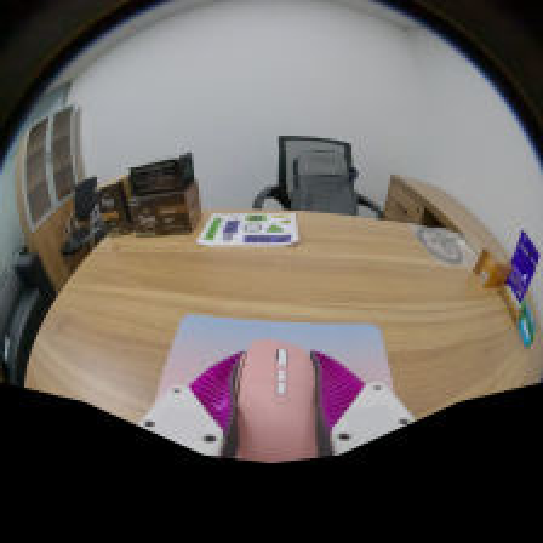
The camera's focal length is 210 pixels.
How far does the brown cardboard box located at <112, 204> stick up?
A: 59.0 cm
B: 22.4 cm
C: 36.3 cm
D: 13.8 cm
D
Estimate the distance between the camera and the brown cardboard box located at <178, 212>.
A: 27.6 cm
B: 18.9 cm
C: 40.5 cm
C
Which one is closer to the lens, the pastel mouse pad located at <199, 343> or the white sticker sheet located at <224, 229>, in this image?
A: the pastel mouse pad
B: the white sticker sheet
A
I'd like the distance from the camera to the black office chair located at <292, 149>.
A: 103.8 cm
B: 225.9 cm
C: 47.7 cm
A
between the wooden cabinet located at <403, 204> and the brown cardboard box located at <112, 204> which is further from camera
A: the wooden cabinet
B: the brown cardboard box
A
